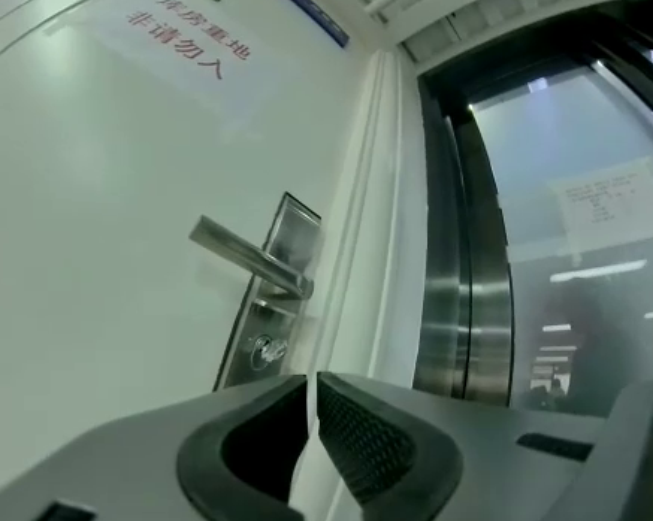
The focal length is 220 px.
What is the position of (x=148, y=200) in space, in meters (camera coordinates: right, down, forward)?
(-0.172, -0.059, 0.180)

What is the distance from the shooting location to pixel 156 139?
18.8cm

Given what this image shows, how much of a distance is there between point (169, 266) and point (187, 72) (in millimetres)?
256

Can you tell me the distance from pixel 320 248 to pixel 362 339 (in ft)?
0.453

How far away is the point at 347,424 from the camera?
82mm

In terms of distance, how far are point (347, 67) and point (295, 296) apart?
2.051 ft

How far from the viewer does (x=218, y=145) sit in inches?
9.43

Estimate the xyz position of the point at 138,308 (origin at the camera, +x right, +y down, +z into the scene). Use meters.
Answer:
(-0.168, 0.042, 0.163)

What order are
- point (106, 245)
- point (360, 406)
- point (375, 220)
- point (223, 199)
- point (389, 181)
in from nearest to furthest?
point (360, 406) < point (106, 245) < point (223, 199) < point (375, 220) < point (389, 181)

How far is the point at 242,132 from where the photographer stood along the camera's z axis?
0.265m

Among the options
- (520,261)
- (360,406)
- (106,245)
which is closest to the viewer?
(360,406)

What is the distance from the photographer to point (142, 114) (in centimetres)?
17.7

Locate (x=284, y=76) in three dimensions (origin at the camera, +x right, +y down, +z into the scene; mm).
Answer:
(-70, -328, 335)

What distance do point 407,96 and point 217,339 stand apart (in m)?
0.956

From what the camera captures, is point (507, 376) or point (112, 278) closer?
point (112, 278)

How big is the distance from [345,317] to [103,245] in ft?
0.906

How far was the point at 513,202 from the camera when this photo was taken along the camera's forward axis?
0.542 metres

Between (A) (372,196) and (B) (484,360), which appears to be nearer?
(A) (372,196)

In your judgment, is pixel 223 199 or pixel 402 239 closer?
pixel 223 199

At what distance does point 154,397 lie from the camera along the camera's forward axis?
0.155 m

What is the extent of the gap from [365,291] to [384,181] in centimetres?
22.0

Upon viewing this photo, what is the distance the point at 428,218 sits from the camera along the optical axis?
584 millimetres

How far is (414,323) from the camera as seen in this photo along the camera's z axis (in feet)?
1.463
